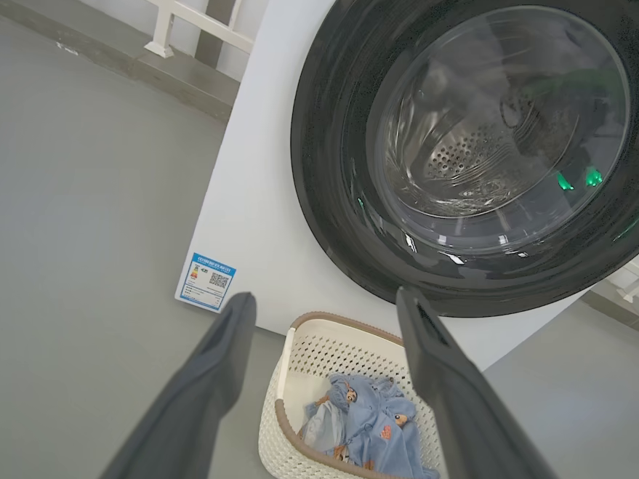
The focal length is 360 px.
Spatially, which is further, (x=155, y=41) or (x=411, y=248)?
(x=155, y=41)

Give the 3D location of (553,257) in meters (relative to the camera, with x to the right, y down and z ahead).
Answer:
(0.313, 0.025, 0.465)

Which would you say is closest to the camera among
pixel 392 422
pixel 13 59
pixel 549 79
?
pixel 549 79

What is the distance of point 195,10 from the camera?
3.533 ft

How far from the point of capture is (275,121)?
403 millimetres

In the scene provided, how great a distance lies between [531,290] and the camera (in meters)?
0.48

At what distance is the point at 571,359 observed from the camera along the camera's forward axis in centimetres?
106.2

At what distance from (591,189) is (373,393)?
412 millimetres

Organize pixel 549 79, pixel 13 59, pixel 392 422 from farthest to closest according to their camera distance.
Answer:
pixel 13 59, pixel 392 422, pixel 549 79

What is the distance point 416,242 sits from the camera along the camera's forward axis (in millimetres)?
485

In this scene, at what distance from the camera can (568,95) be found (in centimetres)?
39.8

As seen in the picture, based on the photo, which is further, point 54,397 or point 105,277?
point 105,277

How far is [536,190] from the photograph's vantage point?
0.48 metres

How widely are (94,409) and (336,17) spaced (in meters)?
0.52

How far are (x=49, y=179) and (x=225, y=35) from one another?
0.69 metres

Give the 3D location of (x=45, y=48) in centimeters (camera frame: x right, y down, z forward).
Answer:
(-80.5, -56.2, 104.7)

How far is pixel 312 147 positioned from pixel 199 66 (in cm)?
100.2

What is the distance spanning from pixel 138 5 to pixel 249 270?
113.6 centimetres

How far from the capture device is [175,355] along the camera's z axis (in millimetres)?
543

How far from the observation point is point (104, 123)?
893 millimetres

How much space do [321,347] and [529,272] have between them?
33.2 cm

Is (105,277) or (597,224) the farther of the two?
(105,277)

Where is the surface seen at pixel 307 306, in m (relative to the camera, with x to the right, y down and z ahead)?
(-0.020, 0.109, 0.582)
